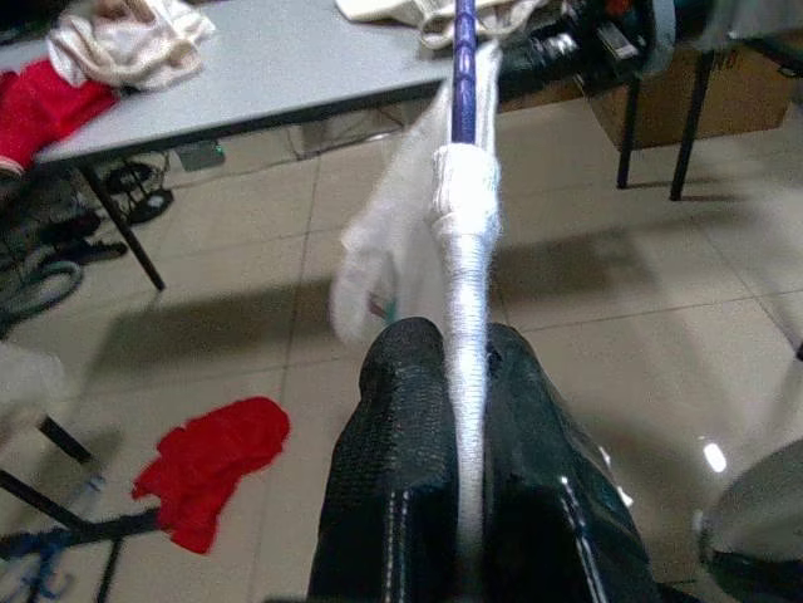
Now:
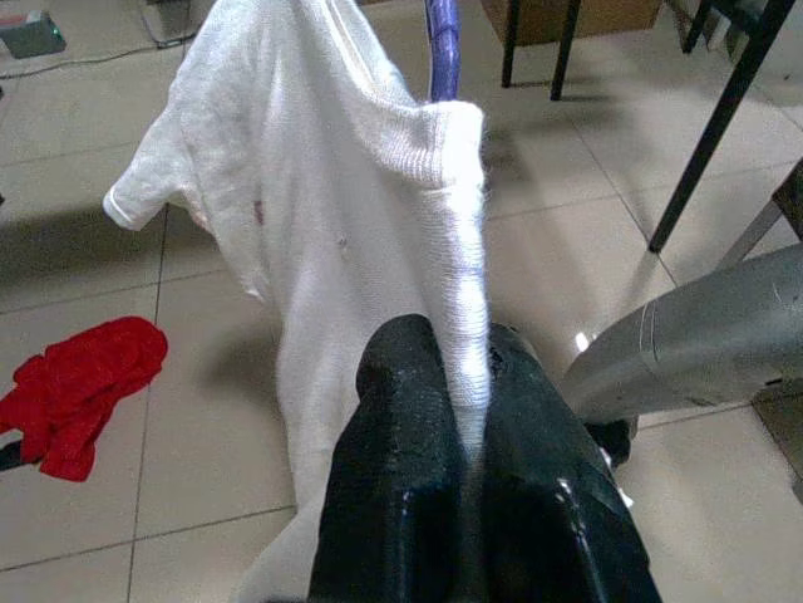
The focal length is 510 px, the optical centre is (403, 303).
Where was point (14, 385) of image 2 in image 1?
[158, 453]
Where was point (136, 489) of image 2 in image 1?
[251, 569]
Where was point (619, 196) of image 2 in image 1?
[753, 298]
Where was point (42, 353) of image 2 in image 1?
[183, 426]
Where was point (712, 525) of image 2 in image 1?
out of view
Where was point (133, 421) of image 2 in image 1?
[254, 499]
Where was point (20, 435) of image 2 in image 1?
[158, 502]
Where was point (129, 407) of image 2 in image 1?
[252, 485]
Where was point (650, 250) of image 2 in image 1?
[798, 358]
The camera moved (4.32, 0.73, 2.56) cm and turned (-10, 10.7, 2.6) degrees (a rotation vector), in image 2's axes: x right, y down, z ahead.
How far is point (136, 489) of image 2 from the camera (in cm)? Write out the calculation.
Same point in image 1: (251, 569)
Lens distortion: small
Without the rotation = (251, 569) rotated by (10, -10.7, -2.6) degrees = (167, 487)
Parallax in x = 167 - 136 = 31 px
Pixels from centre = 167 - 403 = -236 px
Depth = (focal length * move right - pixels from centre * move ahead) / parallax = (510 * 4.32 - (-236) * 2.56) / 31 = (2203.2 - (-604.16)) / 31 = 2807.36 / 31 = 90.6 cm
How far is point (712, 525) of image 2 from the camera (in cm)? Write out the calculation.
Same point in image 1: out of view, so can't triangulate
Depth ≈ 84.2 cm
